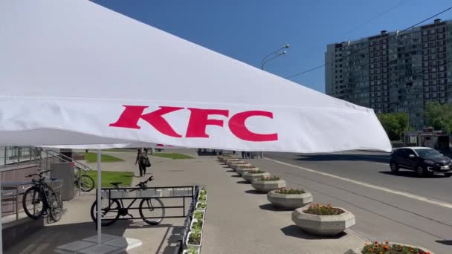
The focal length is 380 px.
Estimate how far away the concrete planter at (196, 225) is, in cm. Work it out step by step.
Edges: (197, 218), (197, 230)
Physical span ≈ 20.6 cm
Span in pixels = 230 − 218 = 12 px
Distance = focal length × physical span ÷ span in pixels = 380 × 20.6 ÷ 12 = 652.3 cm
